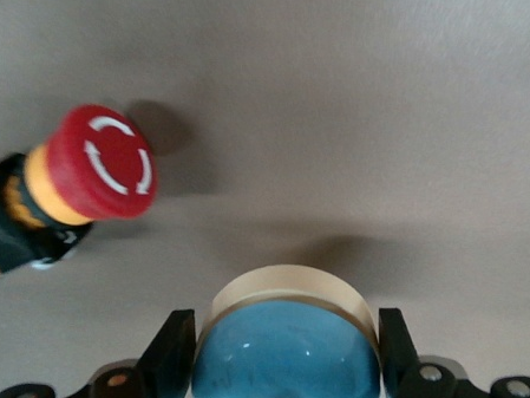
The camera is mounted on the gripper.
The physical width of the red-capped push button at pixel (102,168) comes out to 3 centimetres.
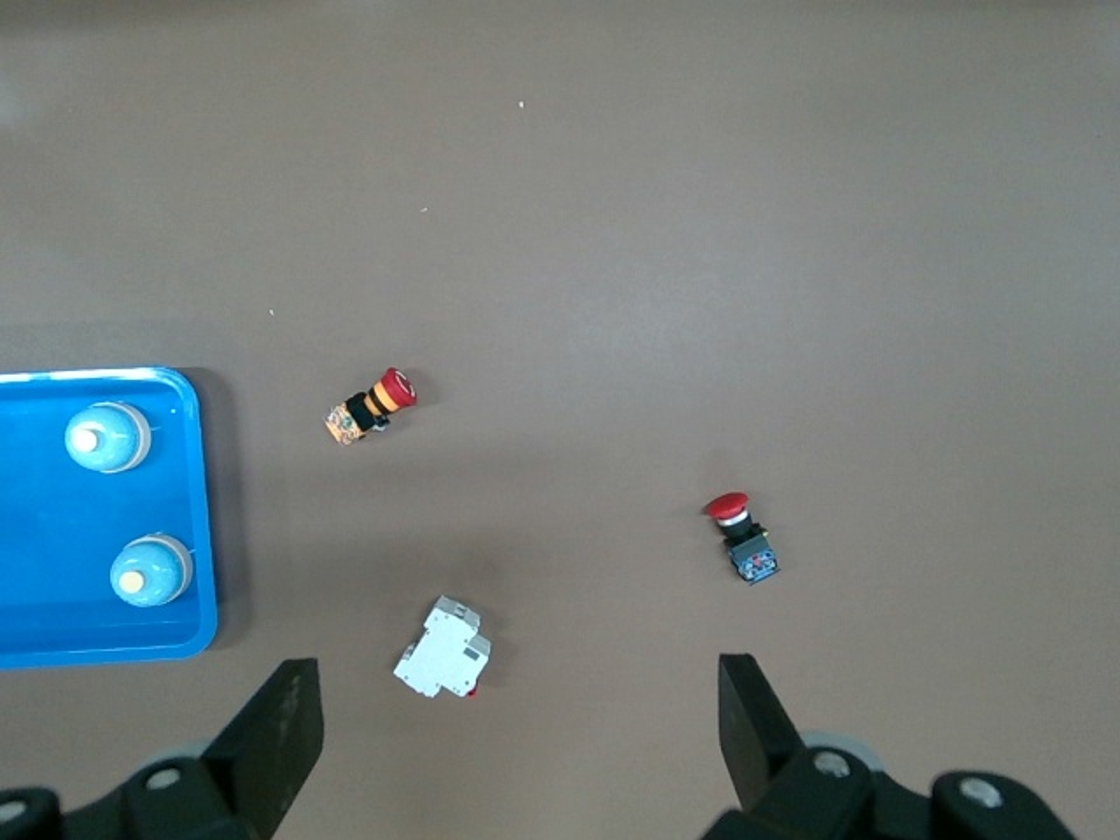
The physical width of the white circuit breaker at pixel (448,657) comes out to 6 centimetres.
